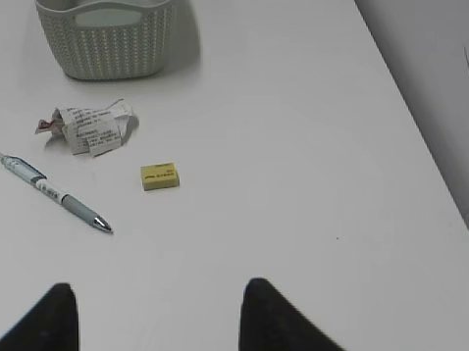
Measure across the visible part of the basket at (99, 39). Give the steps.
Actual size ≈ 12.7 cm
Edge pixels: (47, 40), (170, 40)
Apparent size = 170 − 47 = 123 px
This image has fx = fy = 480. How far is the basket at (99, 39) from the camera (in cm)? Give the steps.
Distance = focal length × actual size ÷ apparent size = 480 × 12.7 ÷ 123 = 49.6 cm
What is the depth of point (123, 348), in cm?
35.0
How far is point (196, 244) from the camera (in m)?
0.404
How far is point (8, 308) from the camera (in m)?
0.372
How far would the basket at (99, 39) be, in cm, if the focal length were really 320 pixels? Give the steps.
Distance = focal length × actual size ÷ apparent size = 320 × 12.7 ÷ 123 = 33.0 cm
